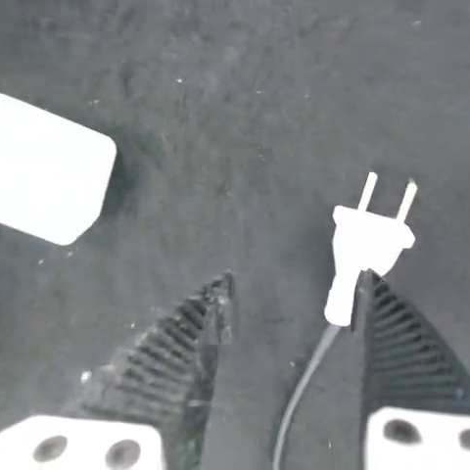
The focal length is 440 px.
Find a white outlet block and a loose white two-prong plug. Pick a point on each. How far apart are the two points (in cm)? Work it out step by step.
White outlet block: at (31, 176), depth ≈ 12.4 cm
Loose white two-prong plug: at (369, 240), depth ≈ 14.3 cm
Difference in the image plane ≈ 9.9 cm
Depth difference = 14.3 - 12.4 = 1.9 cm
Straight-line distance = sqrt(difference in the image plane^2 + depth difference^2) = sqrt(9.9^2 + 1.9^2) = 10.1 cm
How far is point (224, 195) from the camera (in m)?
0.141
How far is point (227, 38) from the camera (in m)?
0.122
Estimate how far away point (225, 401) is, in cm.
17.6
